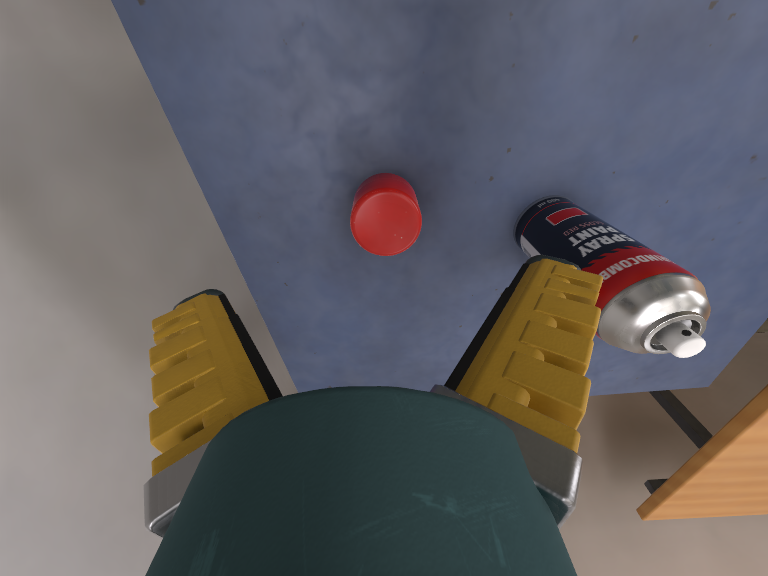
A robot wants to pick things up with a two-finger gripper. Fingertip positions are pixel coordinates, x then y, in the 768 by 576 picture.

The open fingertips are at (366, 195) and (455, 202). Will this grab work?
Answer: No

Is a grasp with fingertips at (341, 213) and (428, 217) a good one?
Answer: Yes

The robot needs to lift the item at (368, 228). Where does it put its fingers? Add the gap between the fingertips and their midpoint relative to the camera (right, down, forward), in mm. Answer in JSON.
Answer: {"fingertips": [[342, 213], [429, 209]], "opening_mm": 83, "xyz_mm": [2, -74, 275]}

